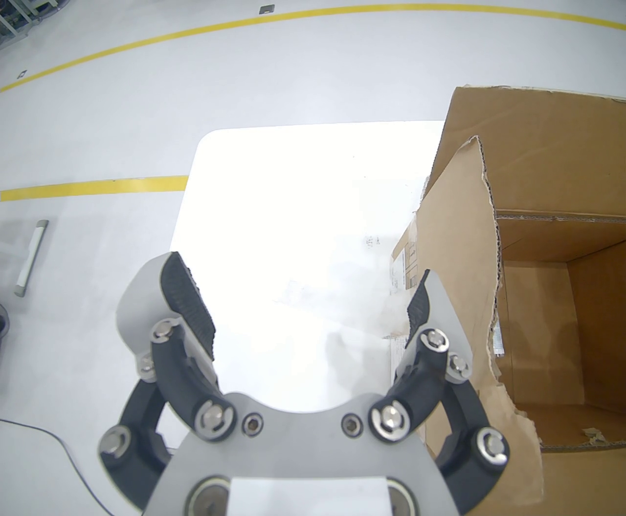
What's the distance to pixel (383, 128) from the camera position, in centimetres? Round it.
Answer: 49 centimetres
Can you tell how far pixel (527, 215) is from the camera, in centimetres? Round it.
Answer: 25 centimetres
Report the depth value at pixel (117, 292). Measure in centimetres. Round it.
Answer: 114 centimetres
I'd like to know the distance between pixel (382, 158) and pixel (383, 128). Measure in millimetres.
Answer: 76 millimetres
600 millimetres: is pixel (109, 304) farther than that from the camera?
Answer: yes
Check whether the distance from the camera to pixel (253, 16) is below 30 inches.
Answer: no
